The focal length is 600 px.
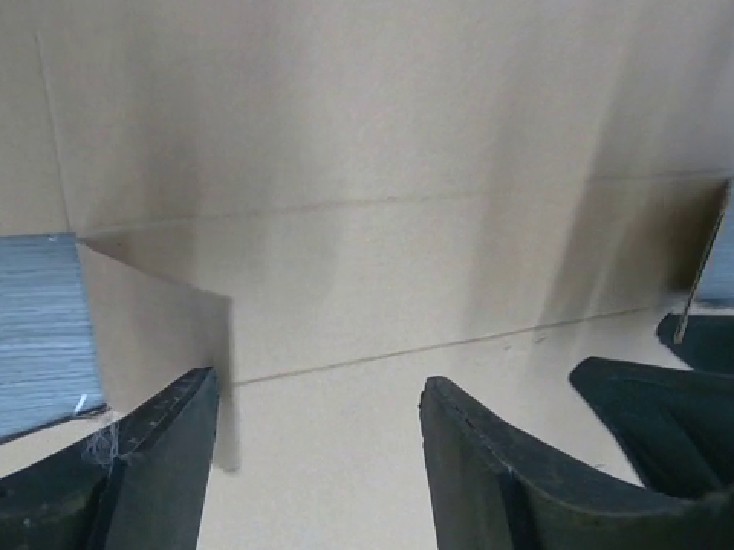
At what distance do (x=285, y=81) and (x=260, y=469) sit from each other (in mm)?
143

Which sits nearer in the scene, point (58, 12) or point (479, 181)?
point (58, 12)

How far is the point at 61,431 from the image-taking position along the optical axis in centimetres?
18.5

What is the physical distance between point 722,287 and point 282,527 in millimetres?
235

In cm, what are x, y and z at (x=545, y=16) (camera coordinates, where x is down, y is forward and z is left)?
(-8.2, 19.8, -5.6)

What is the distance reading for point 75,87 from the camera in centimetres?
14.9

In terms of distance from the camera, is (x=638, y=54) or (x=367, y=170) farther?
(x=638, y=54)

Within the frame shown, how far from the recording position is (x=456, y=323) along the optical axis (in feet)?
0.77

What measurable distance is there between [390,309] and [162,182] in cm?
9.3

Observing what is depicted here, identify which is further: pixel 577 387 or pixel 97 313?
pixel 577 387

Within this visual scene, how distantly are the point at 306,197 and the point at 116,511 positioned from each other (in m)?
0.13

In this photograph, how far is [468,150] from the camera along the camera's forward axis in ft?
0.68

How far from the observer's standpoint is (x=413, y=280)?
0.718ft

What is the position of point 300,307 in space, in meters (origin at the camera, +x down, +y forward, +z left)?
(0.011, 0.203, 0.023)

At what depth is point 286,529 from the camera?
0.24m

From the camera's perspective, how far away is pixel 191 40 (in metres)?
0.16

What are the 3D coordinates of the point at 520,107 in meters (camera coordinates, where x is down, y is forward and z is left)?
(-0.056, 0.208, -0.051)

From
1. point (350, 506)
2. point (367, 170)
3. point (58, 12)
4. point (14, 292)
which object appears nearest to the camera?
point (58, 12)

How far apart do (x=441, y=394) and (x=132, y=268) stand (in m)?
0.10

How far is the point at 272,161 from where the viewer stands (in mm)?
179

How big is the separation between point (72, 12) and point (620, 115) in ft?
0.60

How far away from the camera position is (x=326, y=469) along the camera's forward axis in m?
0.24

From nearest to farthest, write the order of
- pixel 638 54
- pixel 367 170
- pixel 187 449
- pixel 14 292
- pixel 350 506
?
pixel 187 449
pixel 14 292
pixel 367 170
pixel 638 54
pixel 350 506
